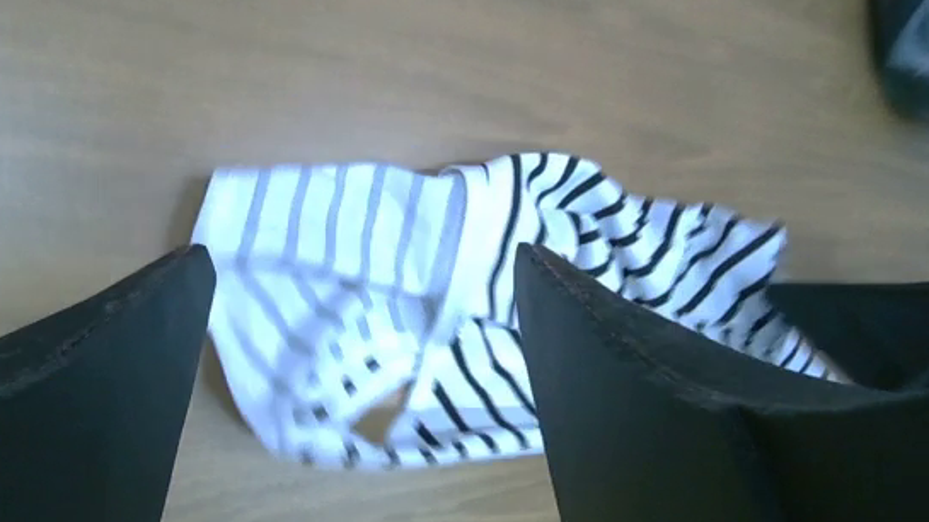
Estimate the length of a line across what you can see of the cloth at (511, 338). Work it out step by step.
Physical size ≈ 14.8 cm
Endpoints: (502, 158), (517, 455)
Size in the image = √((517 - 502)² + (455 - 158)²) = 297 px
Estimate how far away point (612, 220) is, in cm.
37.3
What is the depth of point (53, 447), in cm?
8.0
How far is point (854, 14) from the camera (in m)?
0.548
